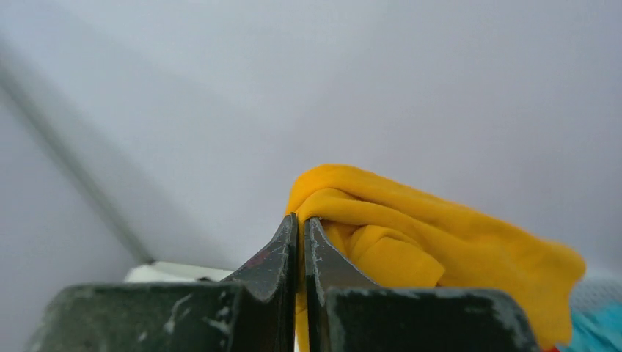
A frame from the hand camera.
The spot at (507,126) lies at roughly 0.422 m from the camera.
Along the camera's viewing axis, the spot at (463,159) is 0.469 m out.
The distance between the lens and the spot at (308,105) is 0.508 m.
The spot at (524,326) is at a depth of 0.032 m.
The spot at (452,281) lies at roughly 0.150 m from the camera.
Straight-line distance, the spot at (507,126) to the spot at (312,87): 0.278 m.
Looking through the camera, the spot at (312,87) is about 0.487 m away.
